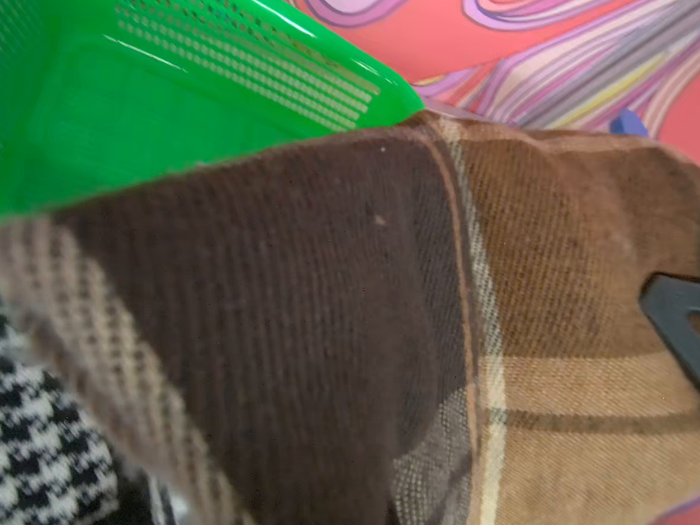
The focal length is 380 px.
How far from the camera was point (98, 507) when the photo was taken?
0.707 ft

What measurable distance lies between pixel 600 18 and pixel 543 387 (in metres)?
0.614

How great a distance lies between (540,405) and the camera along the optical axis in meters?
0.131

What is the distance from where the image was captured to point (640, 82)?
1.939 ft

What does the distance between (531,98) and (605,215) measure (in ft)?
2.064

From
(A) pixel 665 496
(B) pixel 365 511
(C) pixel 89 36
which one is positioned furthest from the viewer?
(C) pixel 89 36

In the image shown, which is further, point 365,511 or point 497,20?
point 497,20

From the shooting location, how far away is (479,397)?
115 mm

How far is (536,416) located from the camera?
0.130 metres

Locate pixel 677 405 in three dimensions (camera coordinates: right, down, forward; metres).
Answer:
(0.129, 0.053, 0.147)

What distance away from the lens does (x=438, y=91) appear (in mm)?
618

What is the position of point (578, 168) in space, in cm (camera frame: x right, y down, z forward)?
(9.2, -3.5, 15.2)

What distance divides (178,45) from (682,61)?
2.194 ft

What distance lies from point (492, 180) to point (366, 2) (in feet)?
1.393

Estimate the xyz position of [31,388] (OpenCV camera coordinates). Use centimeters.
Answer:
(-18.8, 7.0, 21.7)

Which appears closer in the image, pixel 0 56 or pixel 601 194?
pixel 601 194

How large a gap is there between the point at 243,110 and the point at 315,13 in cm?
15.4

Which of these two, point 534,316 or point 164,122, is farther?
point 164,122

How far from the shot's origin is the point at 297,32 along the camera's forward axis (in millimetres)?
362

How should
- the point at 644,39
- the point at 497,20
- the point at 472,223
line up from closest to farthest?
the point at 472,223 → the point at 497,20 → the point at 644,39

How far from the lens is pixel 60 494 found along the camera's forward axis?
21.4cm

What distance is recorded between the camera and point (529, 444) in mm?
130

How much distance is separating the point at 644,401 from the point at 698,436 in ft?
0.107
